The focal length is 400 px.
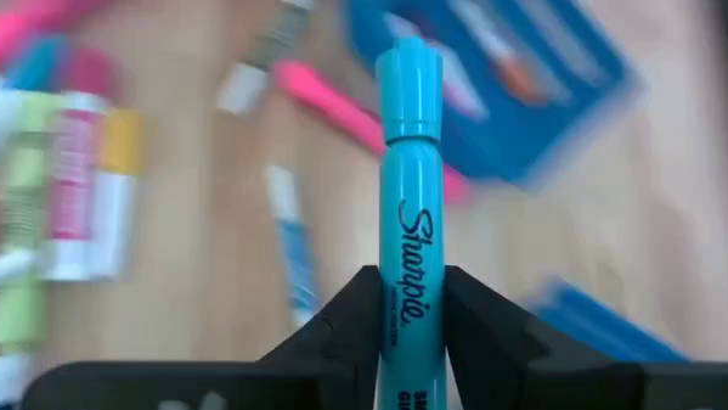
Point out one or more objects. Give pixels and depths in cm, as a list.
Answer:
- teal marker [407, 184]: 9.2 cm

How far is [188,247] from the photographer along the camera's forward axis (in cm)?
20.6

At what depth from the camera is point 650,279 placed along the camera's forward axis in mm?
261

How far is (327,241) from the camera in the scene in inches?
8.72

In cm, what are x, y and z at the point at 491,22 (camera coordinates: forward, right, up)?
(26.3, 8.6, 12.2)

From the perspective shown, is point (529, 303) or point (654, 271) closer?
point (529, 303)

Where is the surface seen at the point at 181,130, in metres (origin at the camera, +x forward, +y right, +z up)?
(0.218, -0.100, 0.041)

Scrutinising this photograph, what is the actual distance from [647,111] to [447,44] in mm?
165

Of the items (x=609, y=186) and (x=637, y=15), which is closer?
(x=609, y=186)

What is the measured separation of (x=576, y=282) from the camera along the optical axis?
9.79 inches

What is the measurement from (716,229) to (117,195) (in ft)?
1.28

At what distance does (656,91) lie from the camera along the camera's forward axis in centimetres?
29.9

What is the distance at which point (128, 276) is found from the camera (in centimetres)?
19.7

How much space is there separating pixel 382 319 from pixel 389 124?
0.05 meters

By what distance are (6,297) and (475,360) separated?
19.9 cm

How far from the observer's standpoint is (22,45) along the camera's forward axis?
203 mm

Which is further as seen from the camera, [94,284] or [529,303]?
[529,303]

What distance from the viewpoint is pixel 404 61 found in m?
0.10
